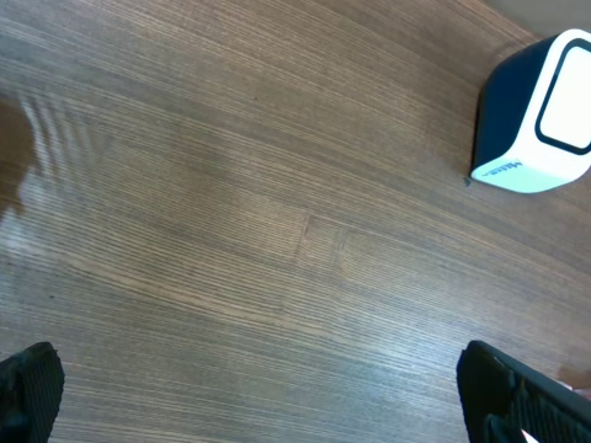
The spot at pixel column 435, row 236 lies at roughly 15 inches from the camera.
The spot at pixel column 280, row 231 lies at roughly 13 inches from the camera.
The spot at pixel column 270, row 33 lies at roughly 13 inches from the camera.
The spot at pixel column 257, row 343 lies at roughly 12 inches from the camera.
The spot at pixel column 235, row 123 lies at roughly 13 inches from the camera.
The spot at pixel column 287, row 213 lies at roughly 13 inches from the camera.
